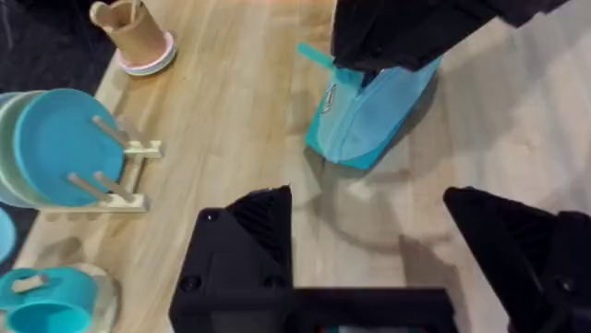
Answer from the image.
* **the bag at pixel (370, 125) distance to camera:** 32.1 centimeters
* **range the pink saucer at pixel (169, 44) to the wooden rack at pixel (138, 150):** 16.5 centimeters
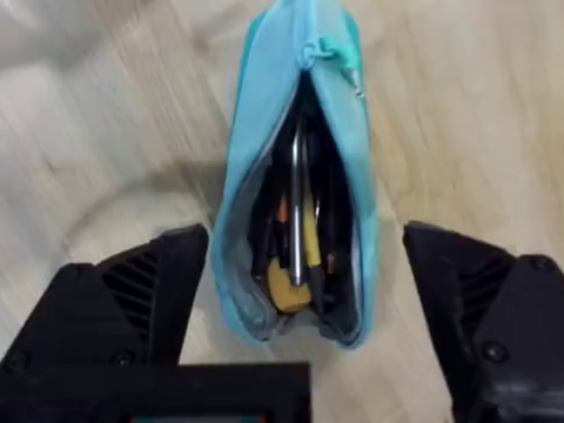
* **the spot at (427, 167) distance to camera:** 34.2 centimeters
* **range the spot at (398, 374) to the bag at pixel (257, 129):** 25.3 centimeters
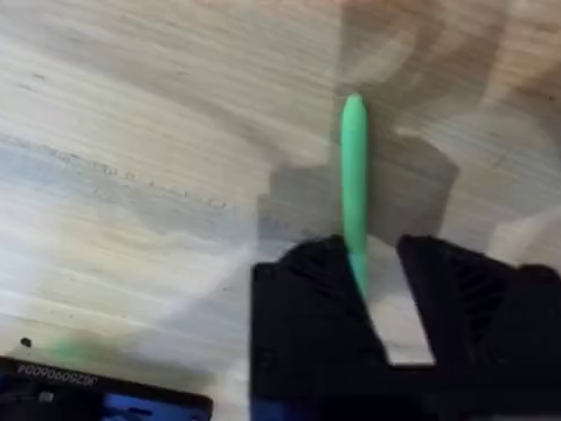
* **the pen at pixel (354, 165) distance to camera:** 17.4 centimeters
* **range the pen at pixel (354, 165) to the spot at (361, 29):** 5.1 centimeters
